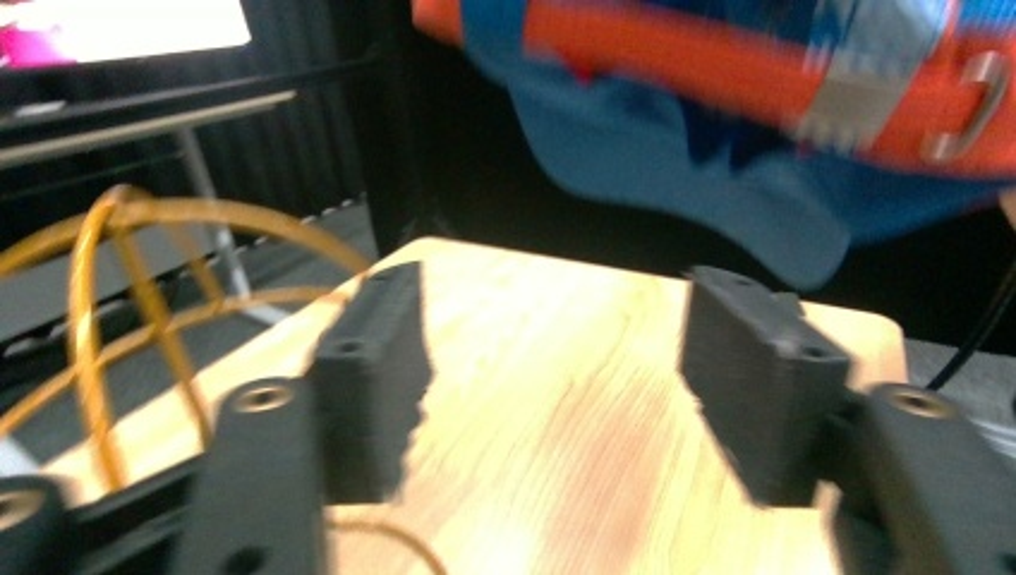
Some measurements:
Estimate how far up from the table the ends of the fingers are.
236 millimeters.

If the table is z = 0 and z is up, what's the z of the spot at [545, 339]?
0 millimeters.

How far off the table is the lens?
297 millimeters.

